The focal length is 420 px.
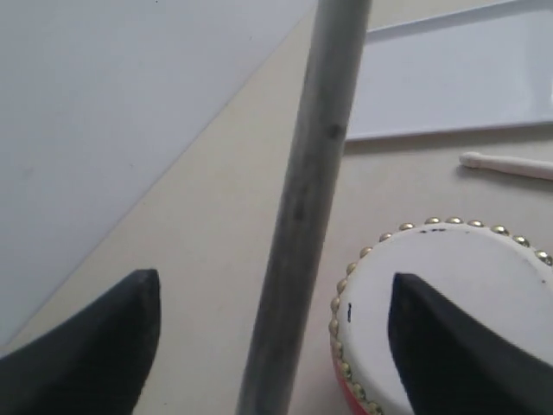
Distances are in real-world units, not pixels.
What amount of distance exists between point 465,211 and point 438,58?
21.2 centimetres

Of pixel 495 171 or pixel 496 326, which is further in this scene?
pixel 495 171

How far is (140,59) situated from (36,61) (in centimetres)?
11.5

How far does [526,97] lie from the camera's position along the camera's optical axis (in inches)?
15.99

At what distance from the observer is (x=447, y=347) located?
0.086 metres

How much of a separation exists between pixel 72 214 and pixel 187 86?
218 mm

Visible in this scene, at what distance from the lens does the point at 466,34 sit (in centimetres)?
49.5

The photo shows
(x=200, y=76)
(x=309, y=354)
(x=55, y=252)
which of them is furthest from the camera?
(x=200, y=76)

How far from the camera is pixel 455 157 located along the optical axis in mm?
400

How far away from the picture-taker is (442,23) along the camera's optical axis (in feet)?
1.703

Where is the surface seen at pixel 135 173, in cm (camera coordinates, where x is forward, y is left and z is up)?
(55.0, 18.0, 1.9)

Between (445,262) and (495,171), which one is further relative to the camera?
(495,171)

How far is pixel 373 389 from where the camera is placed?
211 millimetres

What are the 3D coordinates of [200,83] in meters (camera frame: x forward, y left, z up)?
(0.582, 0.102, 0.143)

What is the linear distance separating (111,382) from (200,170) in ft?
1.540

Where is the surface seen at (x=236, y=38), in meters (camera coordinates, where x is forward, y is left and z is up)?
(0.605, 0.054, 0.212)

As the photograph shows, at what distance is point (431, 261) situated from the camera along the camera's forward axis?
23.6 centimetres

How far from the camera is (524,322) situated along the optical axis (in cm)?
19.8

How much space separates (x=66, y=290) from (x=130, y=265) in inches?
3.54

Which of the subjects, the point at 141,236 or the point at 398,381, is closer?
the point at 398,381

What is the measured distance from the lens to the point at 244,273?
41.8cm

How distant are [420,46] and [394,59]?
0.108ft

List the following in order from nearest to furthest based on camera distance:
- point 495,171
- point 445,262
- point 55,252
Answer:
point 445,262 → point 495,171 → point 55,252
